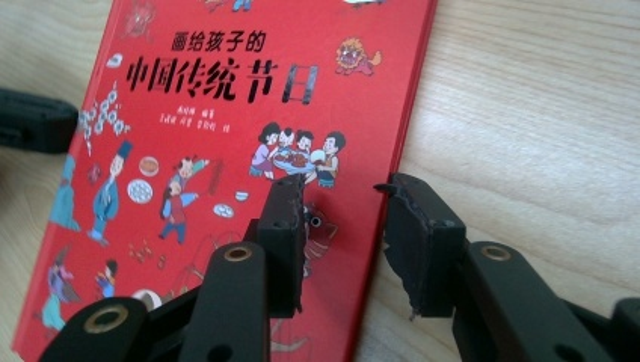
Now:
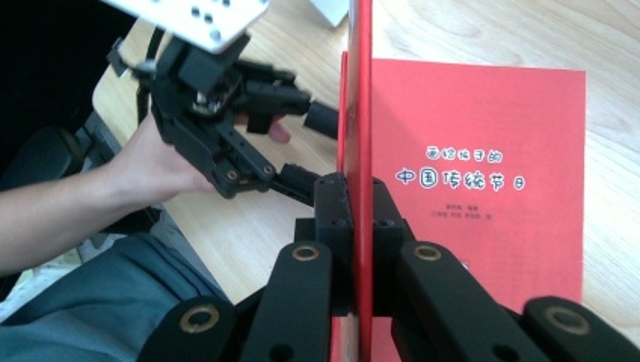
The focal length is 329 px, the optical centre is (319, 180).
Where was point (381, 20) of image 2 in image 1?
out of view
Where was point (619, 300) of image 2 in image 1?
[582, 165]
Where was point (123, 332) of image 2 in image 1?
out of view
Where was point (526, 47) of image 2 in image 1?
out of view
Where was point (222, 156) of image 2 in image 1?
moved
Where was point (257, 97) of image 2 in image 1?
out of view
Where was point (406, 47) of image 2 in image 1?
out of view
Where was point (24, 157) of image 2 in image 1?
out of view
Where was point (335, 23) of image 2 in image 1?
out of view
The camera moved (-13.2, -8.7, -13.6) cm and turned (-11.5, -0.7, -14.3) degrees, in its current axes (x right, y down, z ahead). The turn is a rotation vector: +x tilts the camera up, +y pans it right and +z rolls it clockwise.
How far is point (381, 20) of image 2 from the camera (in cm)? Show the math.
In image 1: out of view, so can't triangulate
Depth ≈ 30.9 cm
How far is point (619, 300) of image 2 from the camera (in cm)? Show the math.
In image 1: (582, 165)
Lens distortion: small
Corrected for the turn = (582, 165) rotated by (11.5, 0.7, 14.3) degrees = (595, 166)
Shift in y = 166 - 300 = -134 px
Pixels from centre = 166 - 180 = -14 px
Depth = (focal length * move down - pixels from centre * move ahead) / shift = (329 * (-8.7) - (-14) * (-13.6)) / (-134) = (-2862.3 - 190.4) / (-134) = -3052.7 / (-134) = 22.8 cm
